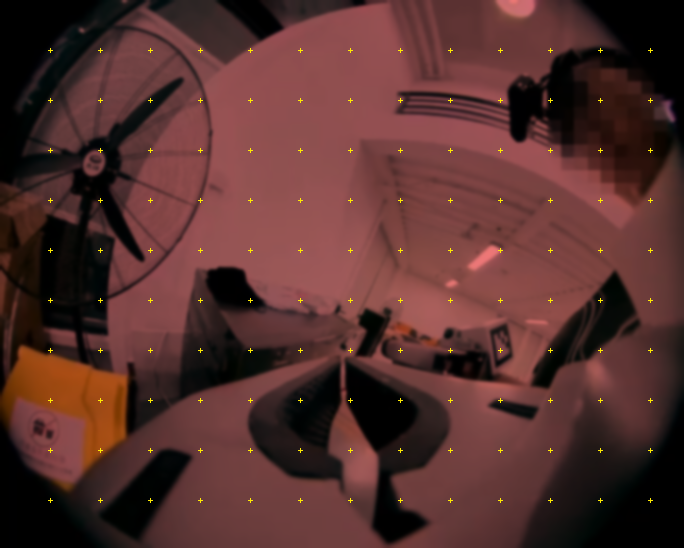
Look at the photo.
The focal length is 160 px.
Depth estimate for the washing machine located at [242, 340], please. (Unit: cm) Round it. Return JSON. {"value_cm": 29}
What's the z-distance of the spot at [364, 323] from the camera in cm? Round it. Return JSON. {"value_cm": 247}
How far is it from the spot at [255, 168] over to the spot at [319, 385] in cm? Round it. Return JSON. {"value_cm": 107}
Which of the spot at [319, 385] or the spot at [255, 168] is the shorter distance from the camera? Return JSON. {"value": "spot at [319, 385]"}
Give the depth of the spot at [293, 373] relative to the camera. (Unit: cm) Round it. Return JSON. {"value_cm": 8}
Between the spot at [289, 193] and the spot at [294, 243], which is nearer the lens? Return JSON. {"value": "spot at [289, 193]"}
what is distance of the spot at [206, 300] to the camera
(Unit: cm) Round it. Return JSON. {"value_cm": 41}
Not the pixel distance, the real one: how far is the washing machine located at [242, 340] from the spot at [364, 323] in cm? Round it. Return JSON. {"value_cm": 234}
